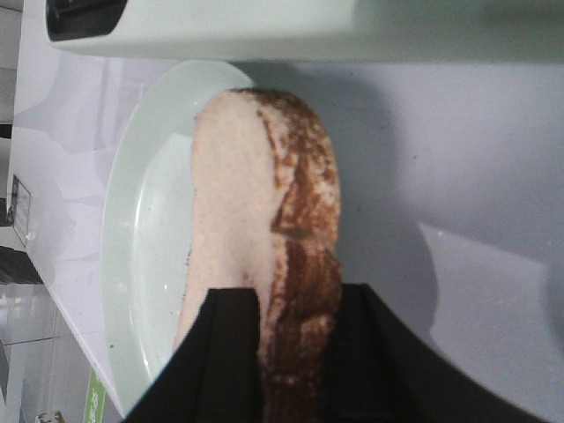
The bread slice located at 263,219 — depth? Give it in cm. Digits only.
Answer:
10.7
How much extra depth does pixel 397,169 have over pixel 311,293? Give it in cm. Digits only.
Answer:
3.8
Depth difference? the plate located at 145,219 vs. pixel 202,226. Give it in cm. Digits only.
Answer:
9.8
